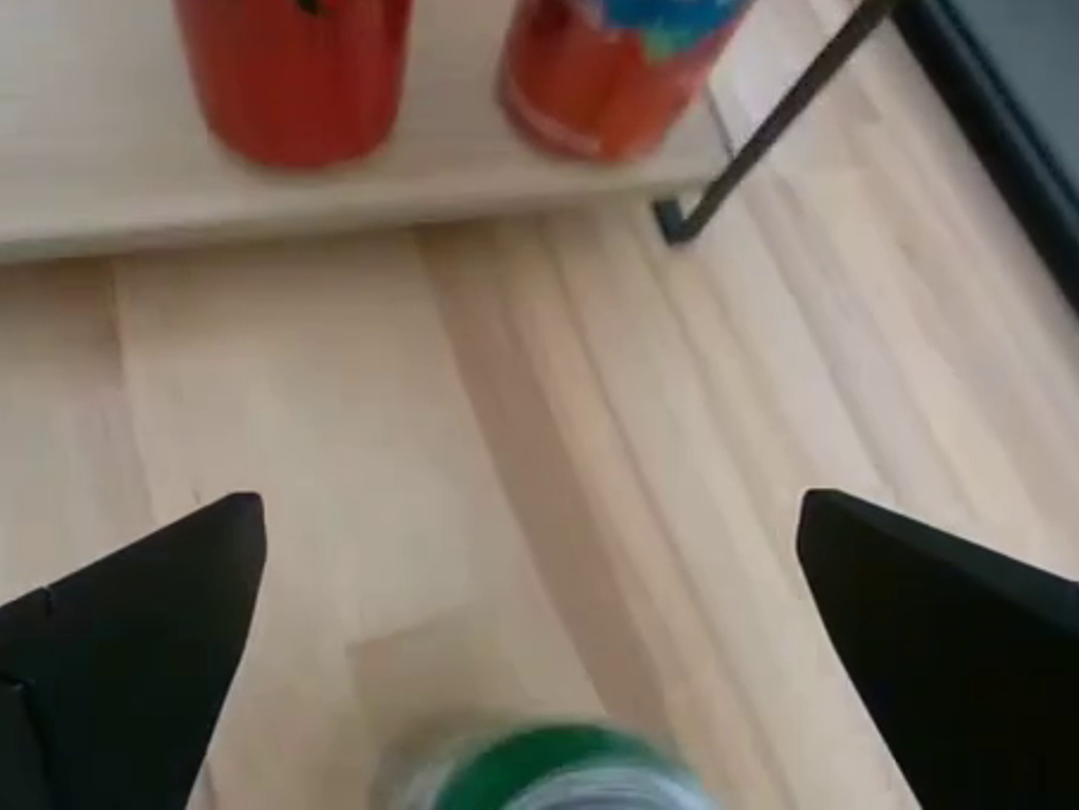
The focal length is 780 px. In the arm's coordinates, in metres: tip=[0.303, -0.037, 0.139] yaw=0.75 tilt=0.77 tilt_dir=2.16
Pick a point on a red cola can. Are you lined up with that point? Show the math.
Red cola can: at (291, 15)
Spot straight below the gripper: (428, 627)
Offset right in the image: about -0.049 m
Offset up in the image: about 0.125 m
Image right, in the arm's axes = (cos(yaw), sin(yaw)) = (cos(0.75), sin(0.75)) = (0.732, 0.682)
Image up, in the arm's axes = (-sin(yaw), cos(yaw)) = (-0.682, 0.732)
Move = offset right * image right + offset up * image up = -0.049 * (0.732, 0.682) + 0.125 * (-0.682, 0.732) = (-0.121, 0.058) m
Goal = tip + move = (0.303, -0.037) + (-0.121, 0.058) = (0.182, 0.021) m
Length of the move = sqrt((-0.121)^2 + 0.058^2) = 0.134 m
Lined up (within 0.02 m)? 0.134 >= 0.02, so no
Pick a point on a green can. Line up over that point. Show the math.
Green can: at (546, 765)
Spot straight below the gripper: (428, 627)
Offset right in the image: about 0.008 m
Offset up in the image: about -0.034 m
Image right, in the arm's axes = (cos(yaw), sin(yaw)) = (cos(0.75), sin(0.75)) = (0.732, 0.682)
Image up, in the arm's axes = (-sin(yaw), cos(yaw)) = (-0.682, 0.732)
Move = offset right * image right + offset up * image up = 0.008 * (0.732, 0.682) + (-0.034) * (-0.682, 0.732) = (0.029, -0.019) m
Goal = tip + move = (0.303, -0.037) + (0.029, -0.019) = (0.332, -0.056) m
Length of the move = sqrt(0.029^2 + (-0.019)^2) = 0.035 m
Lined up to begin with (within 0.02 m)? 0.035 >= 0.02, so no
